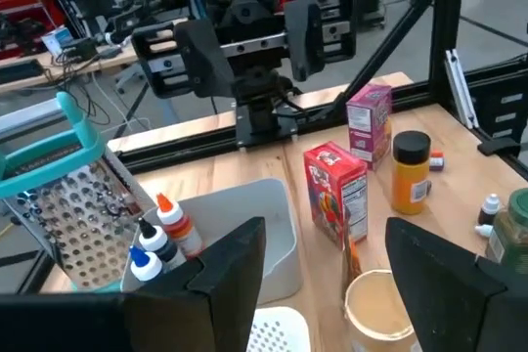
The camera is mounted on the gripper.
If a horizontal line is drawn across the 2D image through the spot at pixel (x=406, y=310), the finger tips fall above it.
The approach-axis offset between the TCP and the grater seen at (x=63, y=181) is 23.0cm.
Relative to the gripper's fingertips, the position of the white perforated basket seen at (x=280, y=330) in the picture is lower.
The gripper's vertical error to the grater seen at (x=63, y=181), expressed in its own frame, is 6.6cm down.
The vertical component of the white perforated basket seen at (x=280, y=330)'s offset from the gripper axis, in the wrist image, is 17.7cm down.
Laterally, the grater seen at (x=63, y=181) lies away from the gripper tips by 27.4cm to the left.
